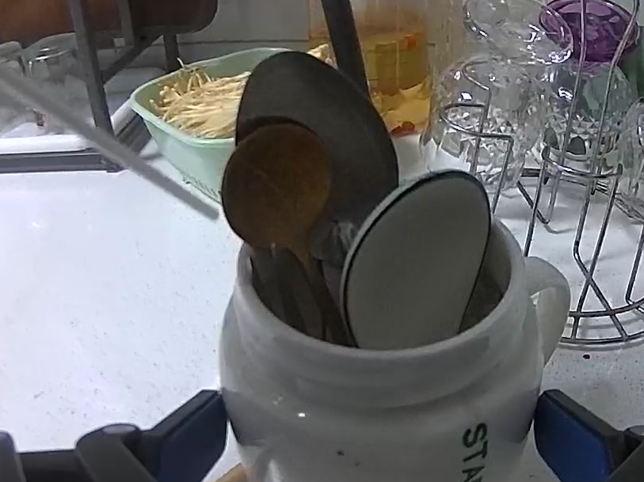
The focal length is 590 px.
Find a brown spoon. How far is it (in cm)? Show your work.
Location: (276, 188)
Edges: (224, 170), (327, 202)
Apparent size = √((327 - 224)² + (202 - 170)²) = 108 px
True size ≈ 2.1 cm
Depth = focal length × true size / apparent size = 590 × 2.1 / 108 = 11.5 cm
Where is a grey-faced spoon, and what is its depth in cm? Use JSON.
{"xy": [416, 259], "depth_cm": 11.4}
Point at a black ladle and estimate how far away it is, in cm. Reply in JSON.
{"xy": [318, 119], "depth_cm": 10.6}
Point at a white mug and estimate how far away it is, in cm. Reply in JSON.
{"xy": [375, 405], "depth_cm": 10.3}
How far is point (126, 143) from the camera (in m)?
0.43
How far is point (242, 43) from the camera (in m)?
0.52
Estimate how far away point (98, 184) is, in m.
0.40
